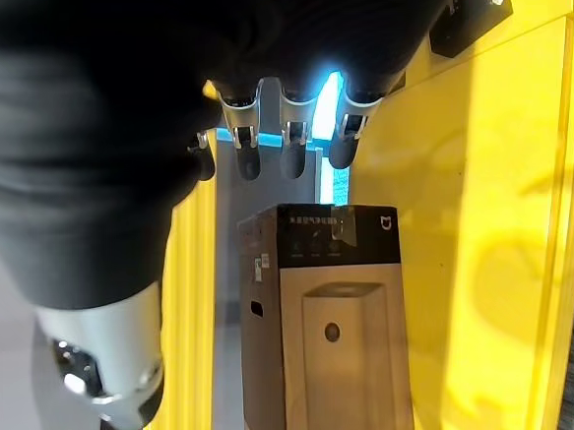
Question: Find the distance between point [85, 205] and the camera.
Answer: 55 millimetres

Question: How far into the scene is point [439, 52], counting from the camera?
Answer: 471 millimetres

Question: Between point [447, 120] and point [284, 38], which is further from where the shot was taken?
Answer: point [447, 120]

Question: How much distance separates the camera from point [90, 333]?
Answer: 75 millimetres

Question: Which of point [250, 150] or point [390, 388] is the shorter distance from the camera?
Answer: point [250, 150]

